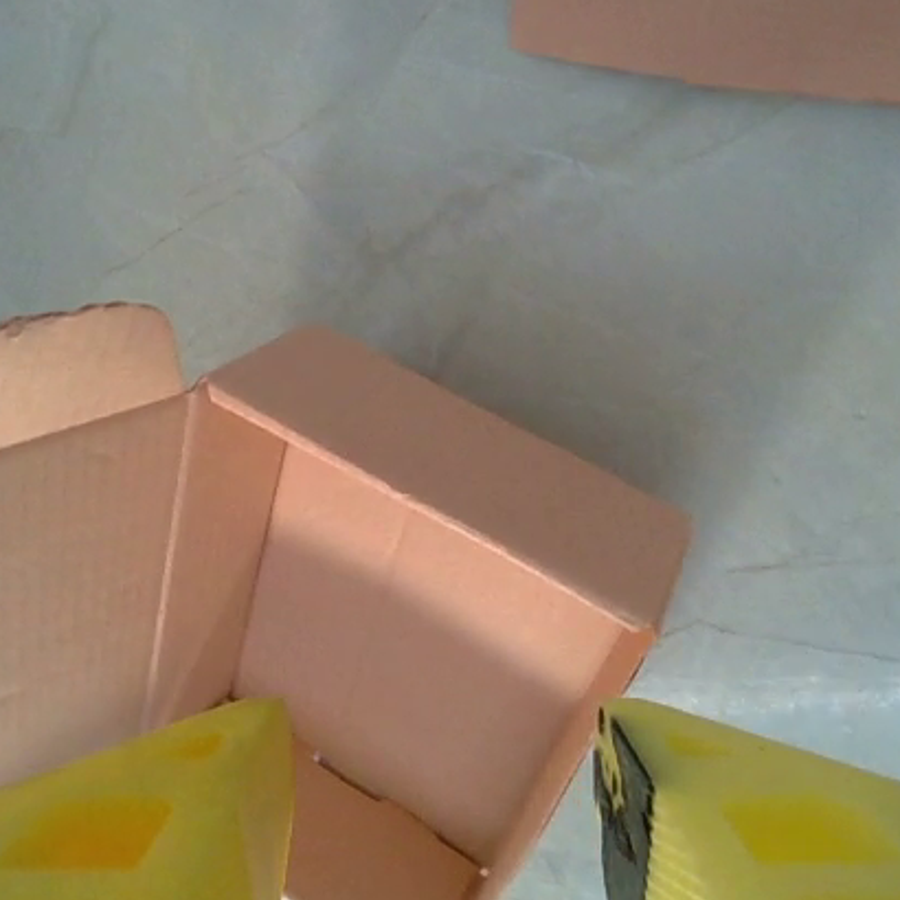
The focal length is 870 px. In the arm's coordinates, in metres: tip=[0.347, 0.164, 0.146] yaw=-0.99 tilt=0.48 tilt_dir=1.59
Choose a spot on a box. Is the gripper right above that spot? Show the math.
Box: at (20, 549)
Where the gripper would land: (629, 495)
Offset right in the image: about -0.105 m
Offset up in the image: about -0.004 m
Image right, in the arm's axes = (cos(yaw), sin(yaw)) = (cos(-0.99), sin(-0.99)) = (0.549, -0.836)
Image up, in the arm's axes = (-sin(yaw), cos(yaw)) = (0.836, 0.549)
Move = offset right * image right + offset up * image up = -0.105 * (0.549, -0.836) + (-0.004) * (0.836, 0.549) = (-0.061, 0.086) m
Goal = tip + move = (0.347, 0.164) + (-0.061, 0.086) = (0.286, 0.250) m
Length of the move = sqrt((-0.061)^2 + 0.086^2) = 0.105 m
Lined up (within 0.02 m)? 0.105 >= 0.02, so no
